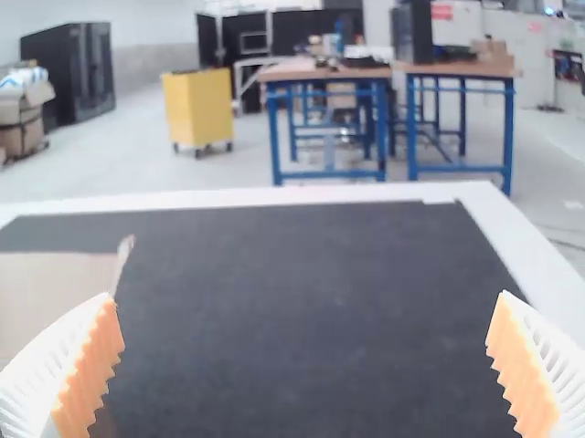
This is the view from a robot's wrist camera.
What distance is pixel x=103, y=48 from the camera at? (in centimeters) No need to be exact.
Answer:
754 cm
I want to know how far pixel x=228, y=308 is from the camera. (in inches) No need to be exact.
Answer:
25 in
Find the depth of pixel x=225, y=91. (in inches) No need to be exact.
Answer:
206 in
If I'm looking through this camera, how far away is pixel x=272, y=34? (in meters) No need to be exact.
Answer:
6.99 m
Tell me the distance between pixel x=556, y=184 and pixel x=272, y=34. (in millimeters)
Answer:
4825 mm
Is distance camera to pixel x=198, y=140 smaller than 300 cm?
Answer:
Nope
